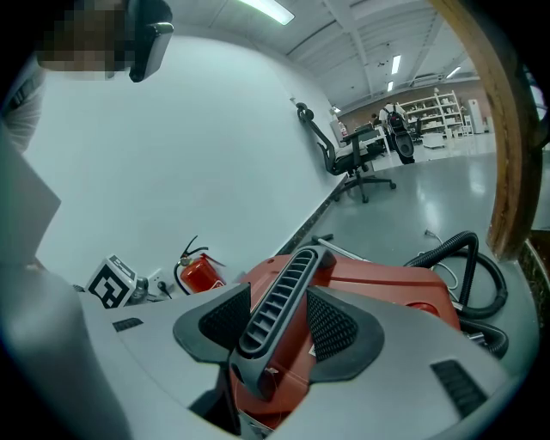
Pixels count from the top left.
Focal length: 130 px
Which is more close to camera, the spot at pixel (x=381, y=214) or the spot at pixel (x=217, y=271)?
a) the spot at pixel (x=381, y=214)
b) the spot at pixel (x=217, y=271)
b
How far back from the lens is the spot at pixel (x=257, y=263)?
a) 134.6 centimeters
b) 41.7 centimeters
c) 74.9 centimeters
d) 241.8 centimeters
c
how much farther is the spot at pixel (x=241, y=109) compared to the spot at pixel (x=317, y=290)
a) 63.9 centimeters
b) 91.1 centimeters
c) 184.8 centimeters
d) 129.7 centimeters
a
